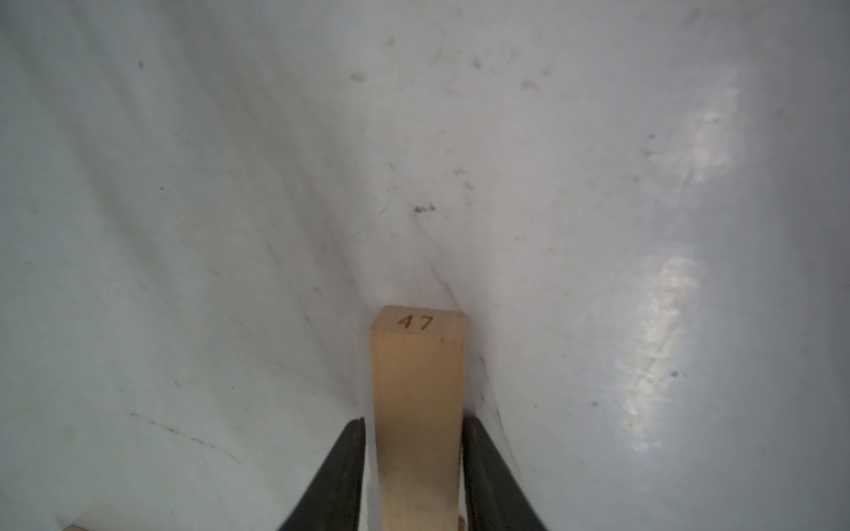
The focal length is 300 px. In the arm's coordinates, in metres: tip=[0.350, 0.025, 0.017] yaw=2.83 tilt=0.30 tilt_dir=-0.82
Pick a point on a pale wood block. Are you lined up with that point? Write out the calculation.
Pale wood block: pixel (417, 338)
Going straight down, the gripper lands at: (415, 435)
Gap right in the picture ~ 0.003 m
Gap up in the picture ~ 0.040 m
Picture right, in the arm's axes = (cos(yaw), sin(yaw)) = (cos(2.83), sin(2.83)) = (-0.952, 0.307)
Picture up, in the arm's axes = (-sin(yaw), cos(yaw)) = (-0.307, -0.952)
Move = gap right * picture right + gap up * picture up = 0.003 * (-0.952, 0.307) + 0.040 * (-0.307, -0.952) = (-0.015, -0.037) m
New position = tip + move = (0.350, 0.025) + (-0.015, -0.037) = (0.335, -0.012) m
Length of the move = sqrt((-0.015)**2 + (-0.037)**2) = 0.040 m
Lined up (within 0.02 m)? 0.040 >= 0.02, so no
